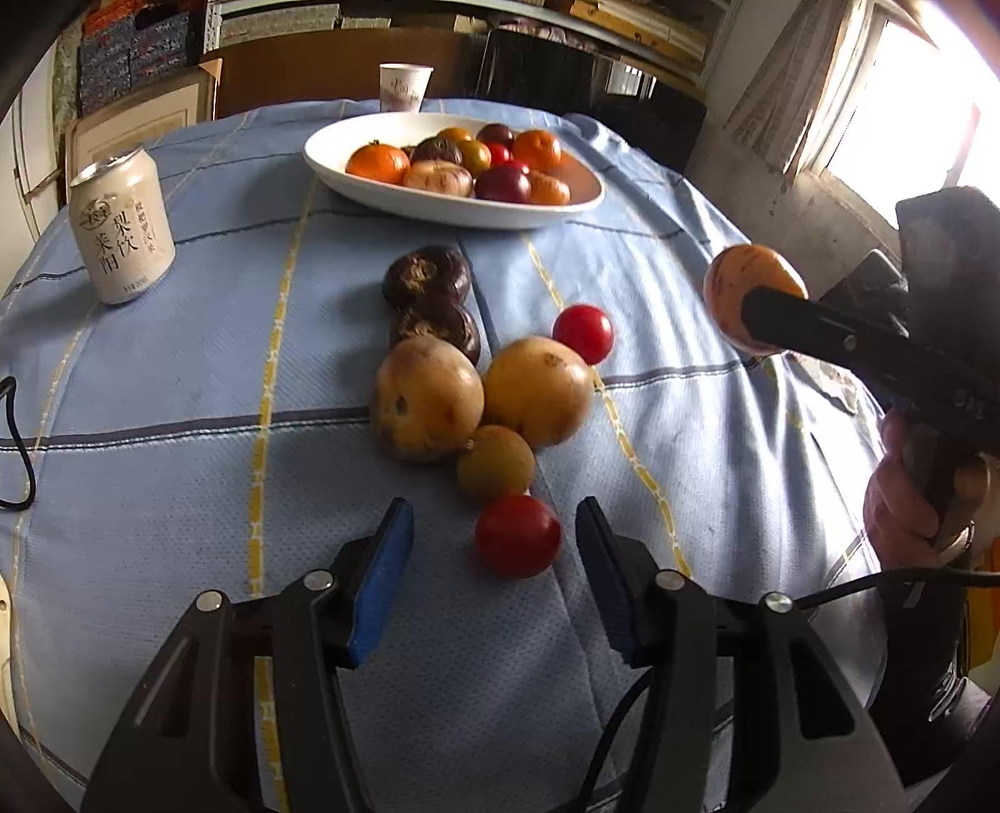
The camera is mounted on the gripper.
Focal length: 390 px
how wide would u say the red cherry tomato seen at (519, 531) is Maybe 2.6 cm.
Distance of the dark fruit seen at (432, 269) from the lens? It's 18.2 cm away.
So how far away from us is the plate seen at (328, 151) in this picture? Its depth is about 24.7 cm.
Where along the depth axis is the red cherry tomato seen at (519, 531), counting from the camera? That's 11.1 cm.
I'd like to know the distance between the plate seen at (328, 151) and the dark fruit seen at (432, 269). It's about 19.5 cm.
